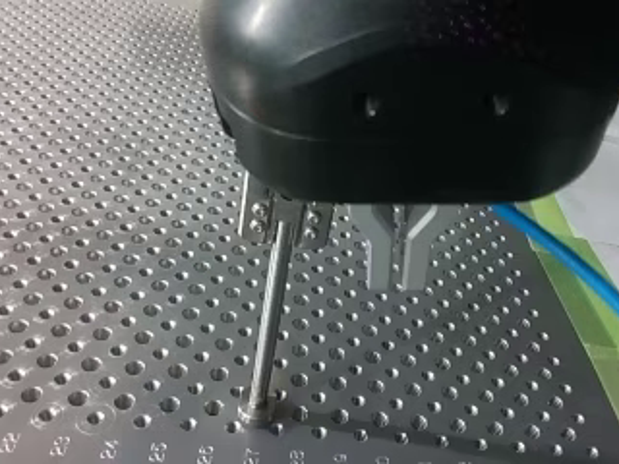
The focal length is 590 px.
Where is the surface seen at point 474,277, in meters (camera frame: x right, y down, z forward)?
(0.113, 0.031, 0.393)

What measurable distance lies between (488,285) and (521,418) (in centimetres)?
10.7

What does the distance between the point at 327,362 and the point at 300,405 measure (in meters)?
0.03

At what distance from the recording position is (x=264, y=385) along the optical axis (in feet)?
0.87

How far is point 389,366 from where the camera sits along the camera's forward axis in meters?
0.31

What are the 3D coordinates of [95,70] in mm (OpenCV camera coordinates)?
(-192, -146, 554)

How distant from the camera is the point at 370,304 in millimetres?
354

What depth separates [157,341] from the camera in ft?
1.00

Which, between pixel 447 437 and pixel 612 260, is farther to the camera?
pixel 612 260

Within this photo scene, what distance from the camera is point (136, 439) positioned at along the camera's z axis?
0.26 m

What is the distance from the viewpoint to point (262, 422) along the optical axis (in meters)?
0.27

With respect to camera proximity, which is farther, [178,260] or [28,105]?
[28,105]

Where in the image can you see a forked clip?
(380,261)

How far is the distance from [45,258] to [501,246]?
0.30m

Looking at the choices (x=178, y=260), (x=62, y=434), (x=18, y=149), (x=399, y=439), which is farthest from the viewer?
(x=18, y=149)

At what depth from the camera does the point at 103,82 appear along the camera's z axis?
53.6cm

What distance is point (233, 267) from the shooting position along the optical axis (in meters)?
0.36

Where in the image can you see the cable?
(618,306)

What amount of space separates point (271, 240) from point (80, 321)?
5.81 inches
